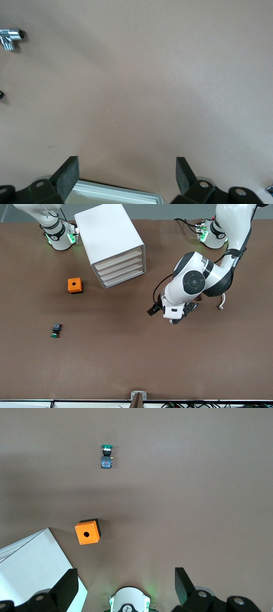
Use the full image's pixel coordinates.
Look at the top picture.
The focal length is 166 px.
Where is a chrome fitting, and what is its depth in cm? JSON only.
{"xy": [10, 38], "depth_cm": 29.7}
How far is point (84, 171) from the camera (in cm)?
45.5
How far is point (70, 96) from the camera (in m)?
0.36
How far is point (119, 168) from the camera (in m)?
0.46
